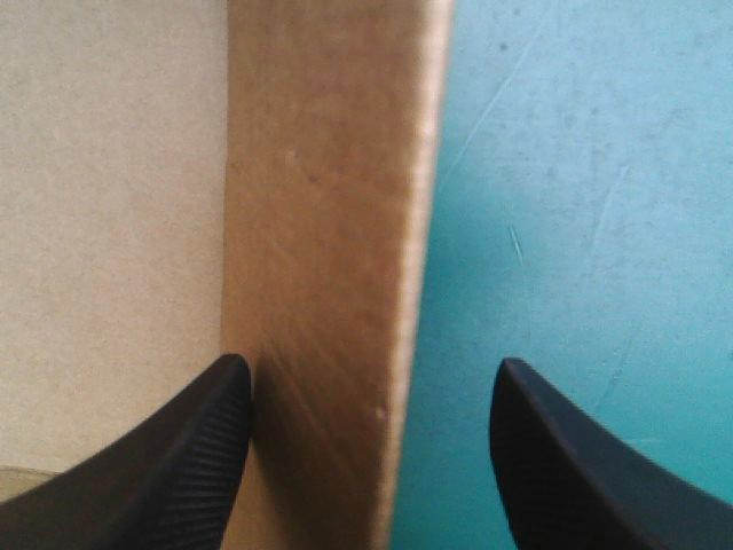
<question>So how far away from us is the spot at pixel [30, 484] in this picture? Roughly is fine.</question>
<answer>around 20 cm</answer>
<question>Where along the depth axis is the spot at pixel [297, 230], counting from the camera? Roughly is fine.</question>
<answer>around 11 cm</answer>
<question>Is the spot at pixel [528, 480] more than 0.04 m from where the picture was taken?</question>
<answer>yes</answer>
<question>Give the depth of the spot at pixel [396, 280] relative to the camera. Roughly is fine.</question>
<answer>around 8 cm</answer>
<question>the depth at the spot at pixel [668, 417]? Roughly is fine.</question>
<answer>around 18 cm</answer>
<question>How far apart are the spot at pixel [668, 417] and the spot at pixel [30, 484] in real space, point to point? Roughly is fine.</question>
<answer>around 21 cm</answer>
